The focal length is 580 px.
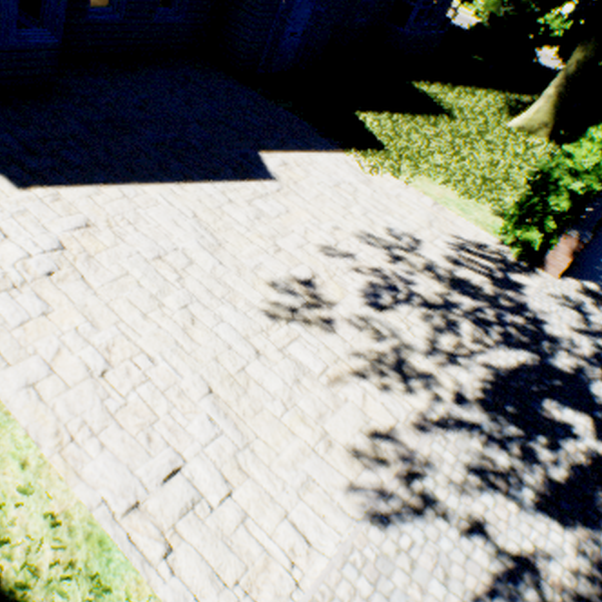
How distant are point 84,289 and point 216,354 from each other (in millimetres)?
1805

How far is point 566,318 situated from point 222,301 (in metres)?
6.46

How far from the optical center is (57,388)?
18.6 ft

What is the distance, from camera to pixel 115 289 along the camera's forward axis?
7.05 metres

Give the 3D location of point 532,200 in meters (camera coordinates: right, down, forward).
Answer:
(4.27, -1.97, 11.61)

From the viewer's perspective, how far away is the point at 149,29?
42.0 ft

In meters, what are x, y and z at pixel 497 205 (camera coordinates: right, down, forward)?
(4.42, -2.27, 14.03)

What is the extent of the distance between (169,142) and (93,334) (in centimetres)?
534

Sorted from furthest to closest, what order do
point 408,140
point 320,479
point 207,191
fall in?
point 408,140 → point 207,191 → point 320,479

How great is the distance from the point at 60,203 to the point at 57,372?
3.09 m

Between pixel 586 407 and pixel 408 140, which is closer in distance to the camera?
pixel 586 407

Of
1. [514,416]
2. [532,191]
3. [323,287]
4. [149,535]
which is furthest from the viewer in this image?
[532,191]

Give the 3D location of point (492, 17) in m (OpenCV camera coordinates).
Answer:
(8.19, -12.42, 25.48)

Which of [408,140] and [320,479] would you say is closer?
[320,479]

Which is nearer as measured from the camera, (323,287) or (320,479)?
(320,479)

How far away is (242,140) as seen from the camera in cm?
1174

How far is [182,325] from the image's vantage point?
7063 millimetres

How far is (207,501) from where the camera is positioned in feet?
18.1

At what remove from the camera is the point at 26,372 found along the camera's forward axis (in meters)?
5.66

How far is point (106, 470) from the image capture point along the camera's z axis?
5307 millimetres

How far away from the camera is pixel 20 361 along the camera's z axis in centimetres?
573

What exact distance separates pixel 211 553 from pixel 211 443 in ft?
3.59

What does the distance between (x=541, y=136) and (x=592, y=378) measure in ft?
42.6
